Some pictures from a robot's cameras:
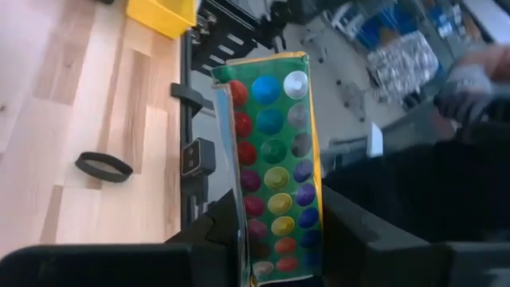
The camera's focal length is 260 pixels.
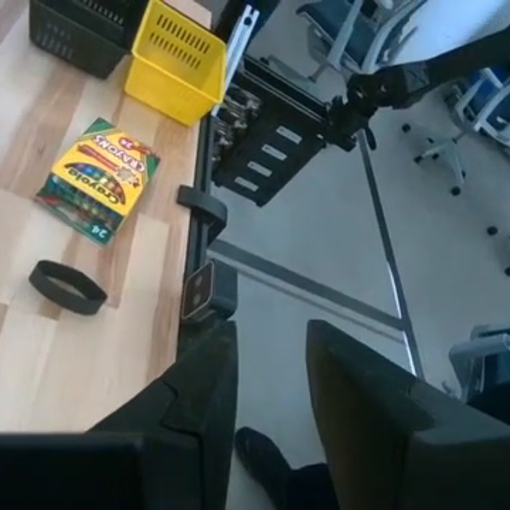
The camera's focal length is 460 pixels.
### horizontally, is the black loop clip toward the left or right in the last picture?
left

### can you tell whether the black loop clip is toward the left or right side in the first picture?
left

